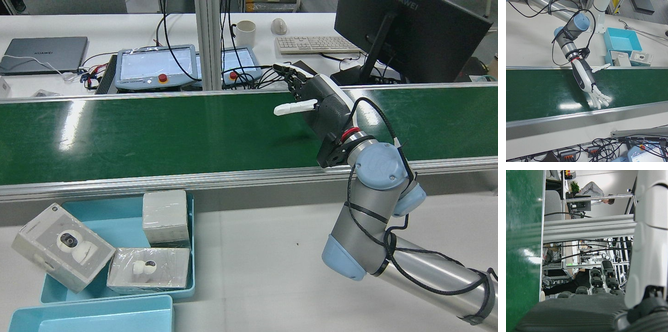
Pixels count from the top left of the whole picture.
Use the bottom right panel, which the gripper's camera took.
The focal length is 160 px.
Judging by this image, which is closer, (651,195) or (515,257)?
(651,195)

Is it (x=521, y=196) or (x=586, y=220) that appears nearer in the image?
(x=521, y=196)

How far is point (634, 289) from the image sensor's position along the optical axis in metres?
0.069

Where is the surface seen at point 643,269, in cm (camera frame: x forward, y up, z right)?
(6.7, -0.8, 2.4)

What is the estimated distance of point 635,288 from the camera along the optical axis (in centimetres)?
6.9

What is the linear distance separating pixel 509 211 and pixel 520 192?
6.4cm

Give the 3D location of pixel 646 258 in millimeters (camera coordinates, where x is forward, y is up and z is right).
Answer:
(67, -3, 25)

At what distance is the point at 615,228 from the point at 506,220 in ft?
1.043

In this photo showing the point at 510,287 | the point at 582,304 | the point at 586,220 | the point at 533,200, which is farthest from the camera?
the point at 586,220

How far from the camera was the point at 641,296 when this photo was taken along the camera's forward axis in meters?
0.067

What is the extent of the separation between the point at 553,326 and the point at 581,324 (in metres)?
0.014

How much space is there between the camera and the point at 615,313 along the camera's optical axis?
0.273ft

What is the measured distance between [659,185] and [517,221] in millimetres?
224

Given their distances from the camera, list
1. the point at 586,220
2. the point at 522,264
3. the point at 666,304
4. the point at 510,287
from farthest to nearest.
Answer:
the point at 586,220 → the point at 522,264 → the point at 510,287 → the point at 666,304

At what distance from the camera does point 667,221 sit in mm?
69

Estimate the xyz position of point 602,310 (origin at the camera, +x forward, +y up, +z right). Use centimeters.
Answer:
(8.6, -3.3, 0.8)

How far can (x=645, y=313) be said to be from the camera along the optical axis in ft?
0.216

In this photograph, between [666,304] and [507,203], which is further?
[507,203]

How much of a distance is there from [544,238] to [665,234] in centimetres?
42.3

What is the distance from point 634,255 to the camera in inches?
2.88

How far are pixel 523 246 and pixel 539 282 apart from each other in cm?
11.8

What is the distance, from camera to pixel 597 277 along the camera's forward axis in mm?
214

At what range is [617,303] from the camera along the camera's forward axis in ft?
0.302
